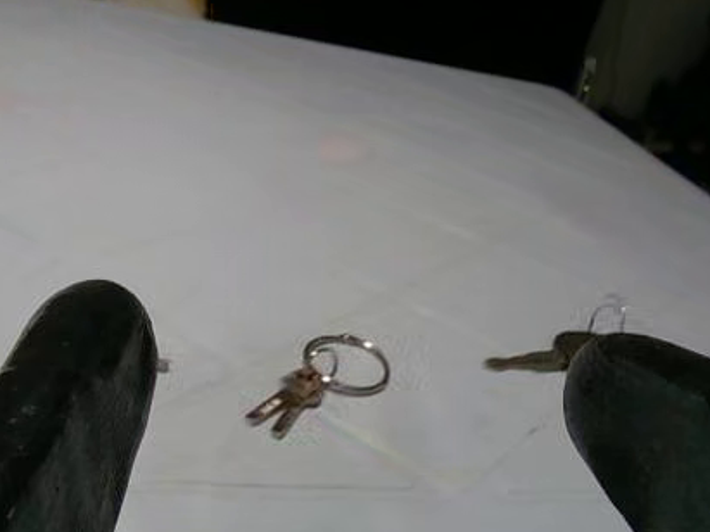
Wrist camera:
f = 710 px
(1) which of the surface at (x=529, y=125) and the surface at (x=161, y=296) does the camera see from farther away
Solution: the surface at (x=529, y=125)
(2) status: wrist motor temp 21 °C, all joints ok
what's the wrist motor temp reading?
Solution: 21 °C
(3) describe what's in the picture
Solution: Two dark gripper fingers are over a white surface, with a pair of small keys on a ring between them and another key partly hidden by the right finger.
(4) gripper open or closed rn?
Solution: Open
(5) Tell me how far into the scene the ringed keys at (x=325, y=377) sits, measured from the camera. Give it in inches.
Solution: 12.5 inches
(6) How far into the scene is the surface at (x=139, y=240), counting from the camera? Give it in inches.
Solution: 15.2 inches
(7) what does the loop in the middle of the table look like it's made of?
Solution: It looks like shiny metal.
